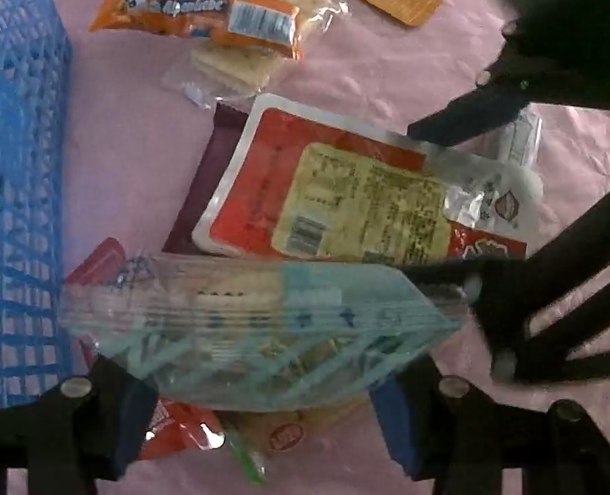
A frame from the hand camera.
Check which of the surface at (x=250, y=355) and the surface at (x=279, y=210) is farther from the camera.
surface at (x=279, y=210)

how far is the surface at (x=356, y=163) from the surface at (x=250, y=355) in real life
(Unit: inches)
4.7

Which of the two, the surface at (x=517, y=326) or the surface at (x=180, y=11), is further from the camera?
surface at (x=180, y=11)

